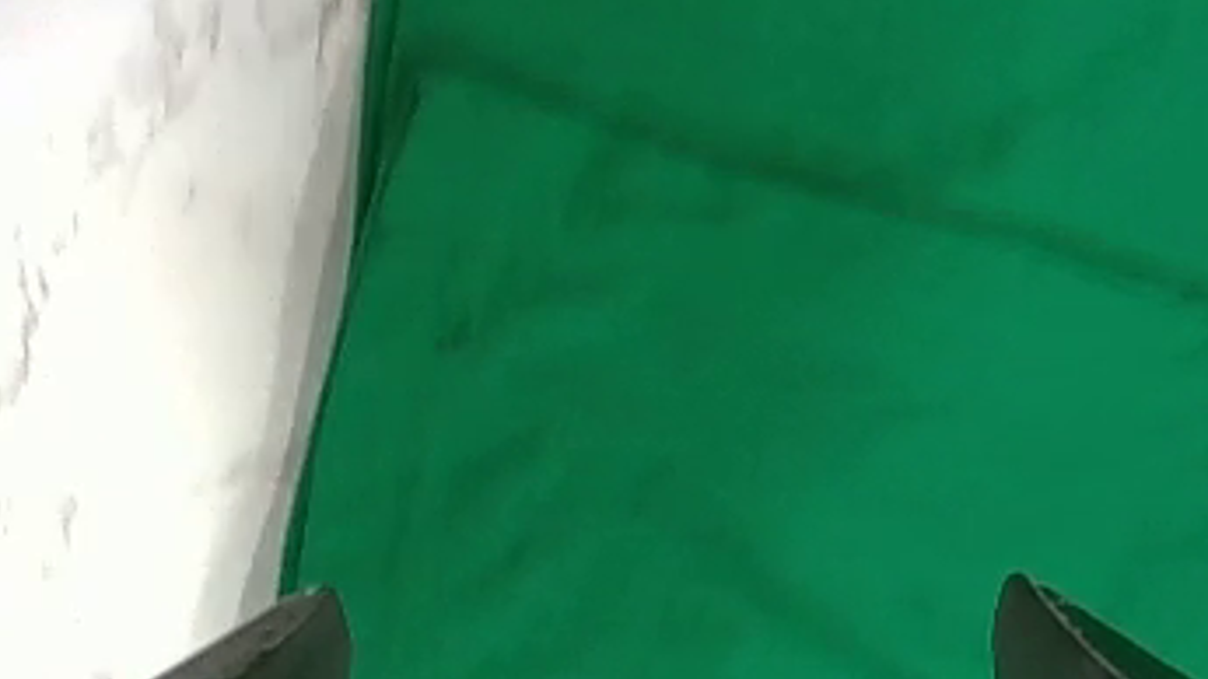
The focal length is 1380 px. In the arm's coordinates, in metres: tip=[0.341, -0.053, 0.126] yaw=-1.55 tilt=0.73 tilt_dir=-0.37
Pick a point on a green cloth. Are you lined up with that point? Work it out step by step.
Green cloth: pixel (1115, 99)
Going straight down, the gripper lands at: (471, 427)
Error right in the image ≈ 0.136 m
Error up in the image ≈ 0.060 m
Image right, in the arm's axes = (cos(yaw), sin(yaw)) = (cos(-1.55), sin(-1.55)) = (0.021, -1.000)
Image up, in the arm's axes = (-sin(yaw), cos(yaw)) = (1.000, 0.021)
Move = error right × image right + error up × image up = 0.136 × (0.021, -1.000) + 0.060 × (1.000, 0.021) = (0.063, -0.135) m
Target = tip + move = (0.341, -0.053) + (0.063, -0.135) = (0.404, -0.188) m
Distance to move = √(0.063² + (-0.135)²) = 0.149 m
Lined up (within 0.02 m)? 0.149 ≥ 0.02, so no
